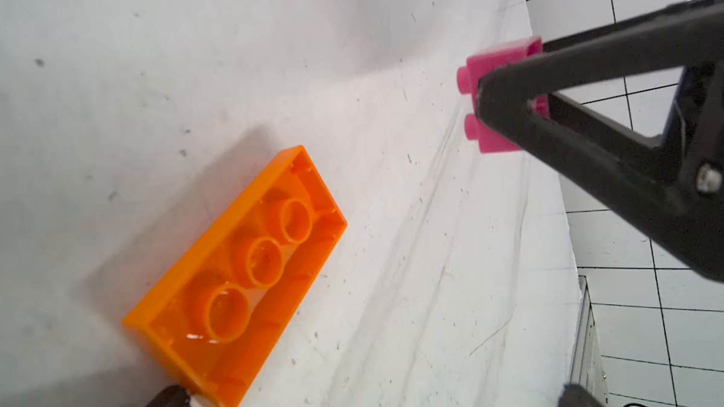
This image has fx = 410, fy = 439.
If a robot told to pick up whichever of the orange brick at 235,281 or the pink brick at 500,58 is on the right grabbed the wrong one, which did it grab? The orange brick
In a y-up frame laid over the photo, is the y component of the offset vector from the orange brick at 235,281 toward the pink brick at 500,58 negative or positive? Positive
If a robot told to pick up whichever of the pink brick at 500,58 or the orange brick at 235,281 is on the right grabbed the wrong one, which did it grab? The orange brick
